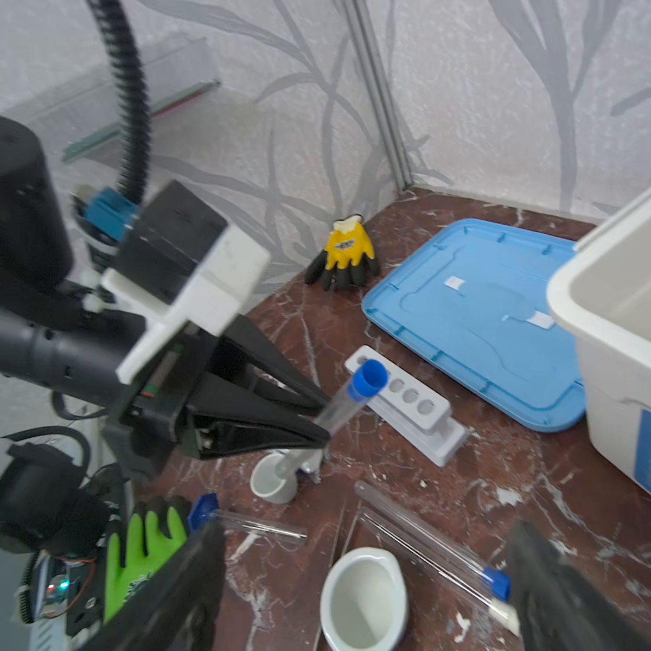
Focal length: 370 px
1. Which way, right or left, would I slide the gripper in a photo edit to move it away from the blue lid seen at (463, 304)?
left
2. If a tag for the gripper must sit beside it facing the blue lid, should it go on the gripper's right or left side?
right
